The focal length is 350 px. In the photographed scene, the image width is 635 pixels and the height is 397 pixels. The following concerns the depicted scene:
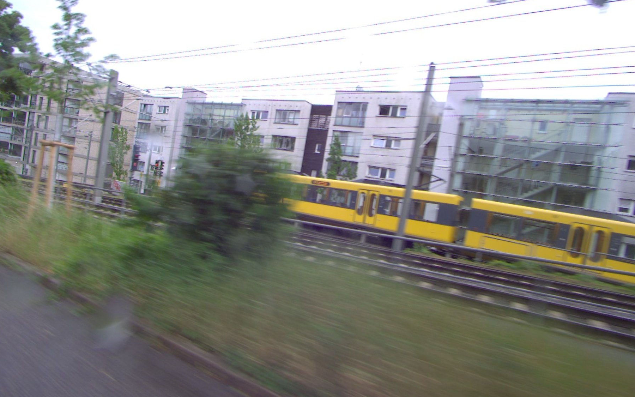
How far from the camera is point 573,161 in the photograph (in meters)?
26.7

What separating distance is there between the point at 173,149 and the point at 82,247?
1821 inches

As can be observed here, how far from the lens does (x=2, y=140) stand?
64974mm

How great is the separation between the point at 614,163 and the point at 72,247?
29350mm

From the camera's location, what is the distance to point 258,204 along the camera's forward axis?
4.32 m

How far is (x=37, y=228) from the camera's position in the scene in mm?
5978

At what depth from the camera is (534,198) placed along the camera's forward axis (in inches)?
1088

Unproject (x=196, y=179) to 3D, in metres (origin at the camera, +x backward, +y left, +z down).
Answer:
(-4.44, 1.54, -0.23)

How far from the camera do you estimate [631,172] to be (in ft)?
73.9

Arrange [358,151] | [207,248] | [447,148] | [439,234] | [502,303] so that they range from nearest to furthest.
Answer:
[207,248], [502,303], [439,234], [447,148], [358,151]

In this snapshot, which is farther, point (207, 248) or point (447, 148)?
point (447, 148)

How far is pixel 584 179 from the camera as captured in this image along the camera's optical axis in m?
25.9

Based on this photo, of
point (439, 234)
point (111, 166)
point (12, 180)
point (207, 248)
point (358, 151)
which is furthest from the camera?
point (111, 166)

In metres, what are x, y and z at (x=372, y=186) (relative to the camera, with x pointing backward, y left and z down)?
(-21.84, -3.40, -0.73)

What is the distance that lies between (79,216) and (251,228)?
13.5ft

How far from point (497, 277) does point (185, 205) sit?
8.66m

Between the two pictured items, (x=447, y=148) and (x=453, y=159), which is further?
(x=447, y=148)

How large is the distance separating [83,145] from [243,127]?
31996 millimetres

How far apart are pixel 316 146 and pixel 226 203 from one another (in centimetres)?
3317

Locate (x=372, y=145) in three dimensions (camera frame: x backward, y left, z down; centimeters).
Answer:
(-3227, -507, -466)

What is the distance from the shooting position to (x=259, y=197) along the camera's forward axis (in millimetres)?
4418

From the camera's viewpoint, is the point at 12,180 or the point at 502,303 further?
the point at 12,180

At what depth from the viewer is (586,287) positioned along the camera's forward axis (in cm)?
1020
